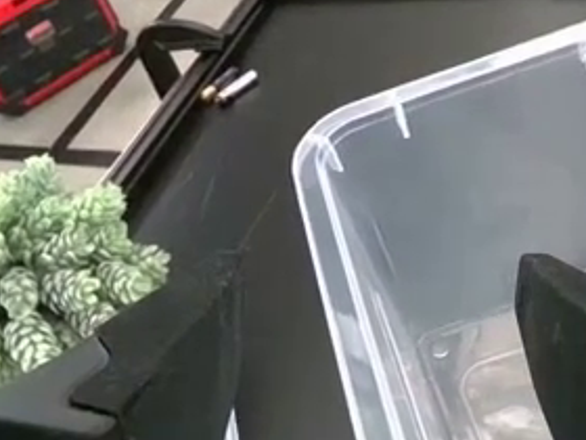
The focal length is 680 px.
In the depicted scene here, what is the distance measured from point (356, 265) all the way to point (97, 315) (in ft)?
0.475

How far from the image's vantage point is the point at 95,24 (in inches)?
94.38

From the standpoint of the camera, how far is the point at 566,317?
0.288 ft

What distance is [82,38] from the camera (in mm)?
2401

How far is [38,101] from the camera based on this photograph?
242.7cm

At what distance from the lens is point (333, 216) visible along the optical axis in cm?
26.2

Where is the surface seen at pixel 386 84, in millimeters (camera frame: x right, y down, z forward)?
(78, -114, 560)

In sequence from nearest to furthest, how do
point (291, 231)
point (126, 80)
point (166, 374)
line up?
point (166, 374) < point (291, 231) < point (126, 80)

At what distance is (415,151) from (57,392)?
0.255 metres

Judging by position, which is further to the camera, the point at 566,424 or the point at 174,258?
the point at 174,258

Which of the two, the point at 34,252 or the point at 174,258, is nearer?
the point at 34,252

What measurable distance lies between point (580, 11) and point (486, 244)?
309 millimetres

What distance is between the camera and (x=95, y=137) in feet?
7.069

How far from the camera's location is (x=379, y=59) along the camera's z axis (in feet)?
1.924

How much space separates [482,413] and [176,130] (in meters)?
0.369

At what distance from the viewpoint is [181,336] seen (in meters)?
0.077

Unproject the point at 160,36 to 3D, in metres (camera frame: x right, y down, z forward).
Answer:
(-0.129, -0.179, 0.653)
